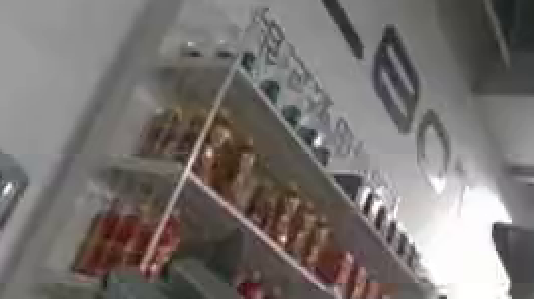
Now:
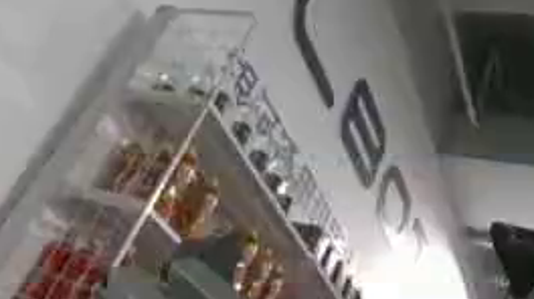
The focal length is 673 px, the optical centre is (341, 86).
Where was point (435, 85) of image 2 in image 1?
[466, 25]
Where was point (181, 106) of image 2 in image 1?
[209, 69]
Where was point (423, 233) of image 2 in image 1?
[466, 174]
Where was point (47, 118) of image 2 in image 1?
[82, 93]
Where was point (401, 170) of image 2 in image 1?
[437, 113]
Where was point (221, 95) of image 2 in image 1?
[247, 56]
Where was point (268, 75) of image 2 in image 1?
[293, 31]
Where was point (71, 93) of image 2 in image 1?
[103, 67]
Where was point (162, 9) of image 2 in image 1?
out of view
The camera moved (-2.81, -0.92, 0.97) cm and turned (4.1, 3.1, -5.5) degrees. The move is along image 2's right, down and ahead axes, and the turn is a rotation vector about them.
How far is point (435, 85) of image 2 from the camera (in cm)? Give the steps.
Same point in image 1: (466, 25)
Lens distortion: small
Corrected for the turn = (466, 25) rotated by (-4.1, -3.1, 5.5) degrees = (431, 84)
Disparity in x = 431 - 435 = -4 px, too small to triangulate
Estimated depth: about 488.6 cm
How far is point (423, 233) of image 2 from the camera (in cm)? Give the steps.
Same point in image 1: (466, 174)
Lens distortion: small
Corrected for the turn = (466, 174) rotated by (-4.1, -3.1, 5.5) degrees = (419, 232)
Disparity in x = 419 - 423 = -4 px, too small to triangulate
Estimated depth: about 506.3 cm
